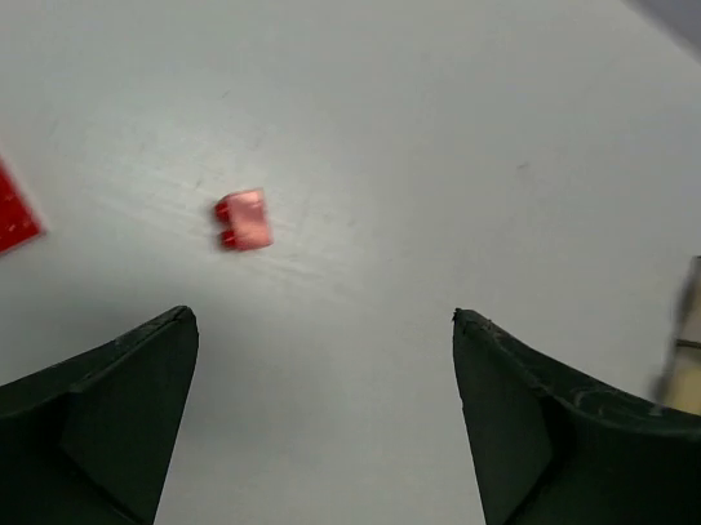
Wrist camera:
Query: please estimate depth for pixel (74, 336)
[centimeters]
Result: 27.1 centimeters
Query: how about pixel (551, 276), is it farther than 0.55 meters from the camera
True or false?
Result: False
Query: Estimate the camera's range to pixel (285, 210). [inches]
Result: 12.1 inches
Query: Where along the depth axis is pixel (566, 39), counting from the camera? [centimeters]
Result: 37.5 centimeters
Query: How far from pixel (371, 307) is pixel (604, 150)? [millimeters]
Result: 226 millimeters
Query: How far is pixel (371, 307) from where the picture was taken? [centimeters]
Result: 33.1 centimeters
